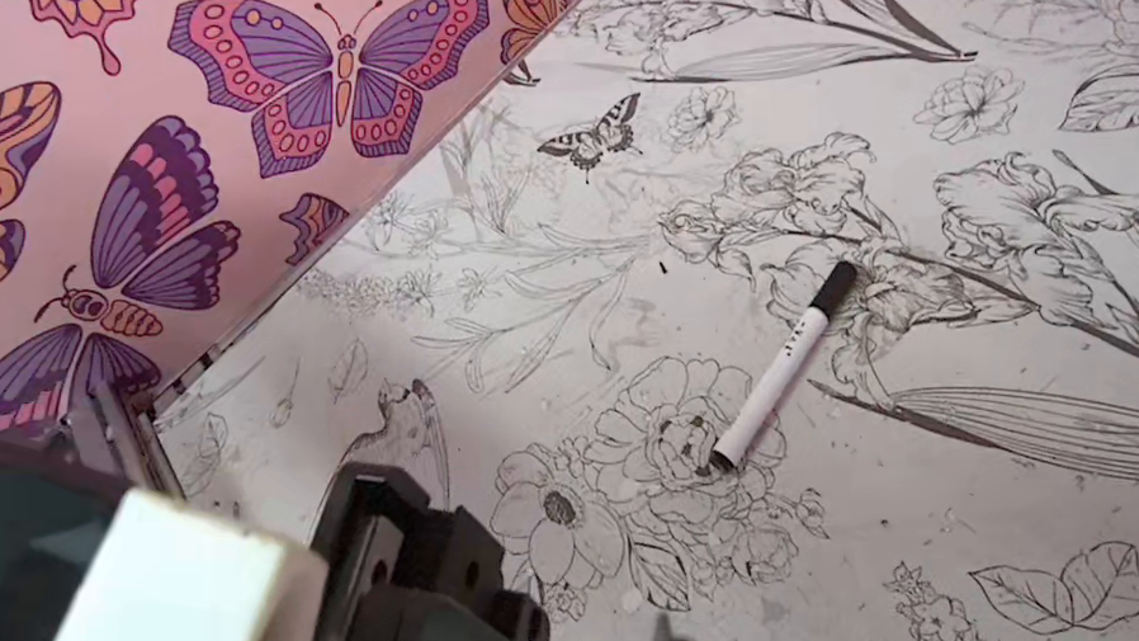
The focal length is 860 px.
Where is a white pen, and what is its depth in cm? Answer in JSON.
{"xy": [784, 371], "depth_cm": 47.3}
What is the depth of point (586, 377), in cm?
53.9
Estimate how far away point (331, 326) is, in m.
0.670
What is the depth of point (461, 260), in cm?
65.0
